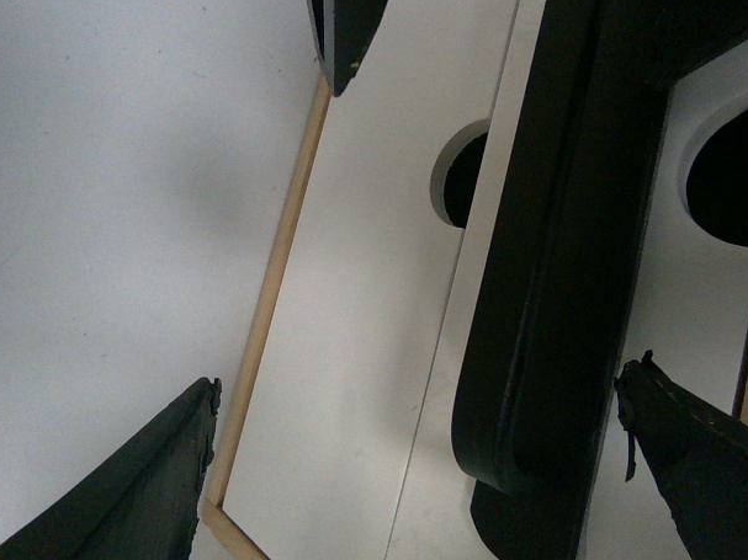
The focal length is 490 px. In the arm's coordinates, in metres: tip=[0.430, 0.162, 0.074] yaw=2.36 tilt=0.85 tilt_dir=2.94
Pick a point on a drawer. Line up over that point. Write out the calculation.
Drawer: at (703, 278)
Going straight down, the gripper lands at: (130, 292)
Offset right in the picture ~ 0.057 m
Offset up in the picture ~ 0.021 m
Picture right, in the arm's axes = (cos(yaw), sin(yaw)) = (cos(2.36), sin(2.36)) = (-0.710, 0.704)
Picture up, in the arm's axes = (-sin(yaw), cos(yaw)) = (-0.704, -0.710)
Move = offset right * picture right + offset up * picture up = 0.057 * (-0.710, 0.704) + 0.021 * (-0.704, -0.710) = (-0.055, 0.025) m
Target = tip + move = (0.430, 0.162) + (-0.055, 0.025) = (0.375, 0.187) m
Length of the move = sqrt((-0.055)**2 + 0.025**2) = 0.060 m
Lined up already (within 0.02 m)? 0.060 >= 0.02, so no
